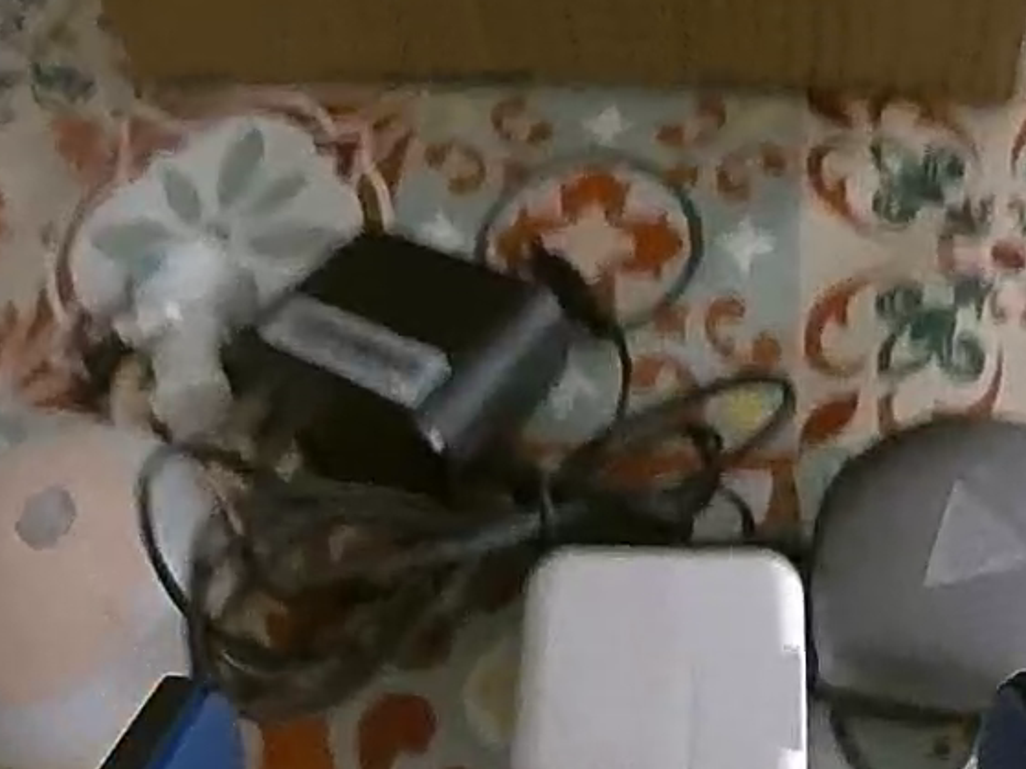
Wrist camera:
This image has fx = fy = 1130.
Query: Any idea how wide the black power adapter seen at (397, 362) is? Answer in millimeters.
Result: 50
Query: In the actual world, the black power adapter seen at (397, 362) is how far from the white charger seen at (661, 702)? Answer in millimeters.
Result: 74
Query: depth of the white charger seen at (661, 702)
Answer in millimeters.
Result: 163
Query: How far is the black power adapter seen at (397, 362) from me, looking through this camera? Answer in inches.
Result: 7.7
